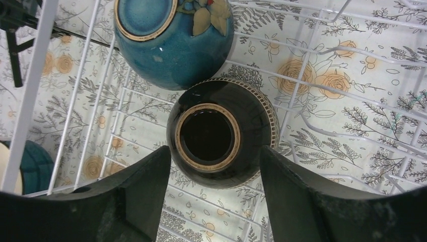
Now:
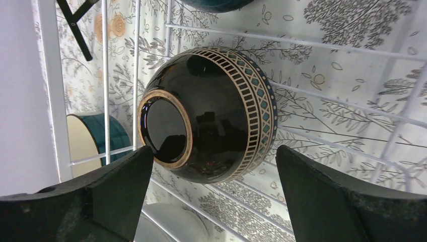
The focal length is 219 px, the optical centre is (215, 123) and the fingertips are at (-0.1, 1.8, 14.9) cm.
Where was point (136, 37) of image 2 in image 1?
[78, 75]
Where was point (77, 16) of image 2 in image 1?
[22, 48]
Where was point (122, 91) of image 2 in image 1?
[54, 121]
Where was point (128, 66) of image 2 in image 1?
[67, 99]
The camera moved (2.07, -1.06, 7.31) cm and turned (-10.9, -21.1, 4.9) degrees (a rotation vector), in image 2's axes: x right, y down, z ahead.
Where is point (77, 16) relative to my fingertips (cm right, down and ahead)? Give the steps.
Same point in image 1: (22, 48)
Lens distortion: small
Without the rotation = (22, 48) rotated by (10.9, 21.1, -4.9) degrees = (120, 32)
Disparity in x = 120 - 77 = 43 px
Pixels from centre = 120 - 215 = -95 px
Depth = (focal length · move right - pixels from centre · move ahead) / disparity = (219 · 2.07 - (-95) · 7.31) / 43 = (453.33 - (-694.45)) / 43 = 1147.78 / 43 = 26.7 cm
Right of the camera ≈ -17.1 cm
Down from the camera ≈ -13.2 cm
From the fingertips = (right, down, depth) - fingertips = (-17.1, -13.2, 26.7) - (-0.1, 1.8, 14.9) = (-17.0, -15.0, 11.8) cm
Between the fingers? no
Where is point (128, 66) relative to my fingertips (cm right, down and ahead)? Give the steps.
Same point in image 1: (67, 99)
Lens distortion: small
Without the rotation = (67, 99) rotated by (10.9, 21.1, -4.9) degrees = (159, 70)
Disparity in x = 159 - 128 = 31 px
Pixels from centre = 159 - 215 = -56 px
Depth = (focal length · move right - pixels from centre · move ahead) / disparity = (219 · 2.07 - (-56) · 7.31) / 31 = (453.33 - (-409.36)) / 31 = 862.69 / 31 = 27.8 cm
Right of the camera = (x - centre x) · depth / focal length = (128 - 215) · 27.8 / 219 = -11.0 cm
Down from the camera = (y - centre y) · depth / focal length = (66 - 123) · 27.8 / 219 = -7.2 cm
From the fingertips = (right, down, depth) - fingertips = (-11.0, -7.2, 27.8) - (-0.1, 1.8, 14.9) = (-10.9, -9.0, 12.9) cm
Between the fingers? no
